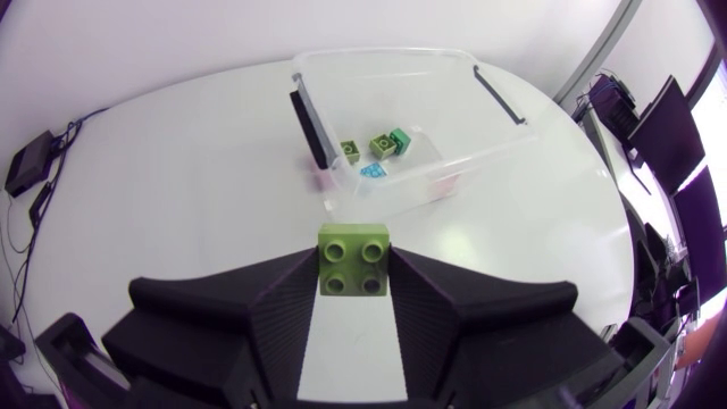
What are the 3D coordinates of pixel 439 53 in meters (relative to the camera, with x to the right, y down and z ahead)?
(0.127, -0.194, 0.330)

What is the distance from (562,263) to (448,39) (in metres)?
0.663

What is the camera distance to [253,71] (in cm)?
50.2

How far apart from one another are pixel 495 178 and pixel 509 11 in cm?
59.5

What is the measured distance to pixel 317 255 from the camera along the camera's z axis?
10.3 centimetres

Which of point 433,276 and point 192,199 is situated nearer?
point 433,276

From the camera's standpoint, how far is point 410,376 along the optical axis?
2.62 inches

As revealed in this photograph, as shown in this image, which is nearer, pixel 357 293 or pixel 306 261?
pixel 306 261

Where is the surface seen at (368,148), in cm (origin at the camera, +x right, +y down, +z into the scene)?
(2.7, -6.3, 43.5)

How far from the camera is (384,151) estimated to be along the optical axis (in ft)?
1.343

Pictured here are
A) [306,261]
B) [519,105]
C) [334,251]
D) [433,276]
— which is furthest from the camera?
[519,105]

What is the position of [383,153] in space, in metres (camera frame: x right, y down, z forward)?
(0.049, -0.051, 0.412)

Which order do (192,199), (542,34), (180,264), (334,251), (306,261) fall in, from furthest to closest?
(542,34)
(192,199)
(180,264)
(334,251)
(306,261)

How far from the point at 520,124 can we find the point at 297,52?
496 mm

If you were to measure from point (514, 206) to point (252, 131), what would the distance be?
1.654ft

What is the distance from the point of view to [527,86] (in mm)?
727

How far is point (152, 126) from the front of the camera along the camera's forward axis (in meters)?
0.387

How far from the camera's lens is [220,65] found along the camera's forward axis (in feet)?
1.594

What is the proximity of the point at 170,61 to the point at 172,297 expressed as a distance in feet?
1.962

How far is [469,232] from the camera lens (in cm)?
38.5

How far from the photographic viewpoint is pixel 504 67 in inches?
32.41

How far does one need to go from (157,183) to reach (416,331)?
43.5 centimetres

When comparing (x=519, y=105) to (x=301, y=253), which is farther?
(x=519, y=105)
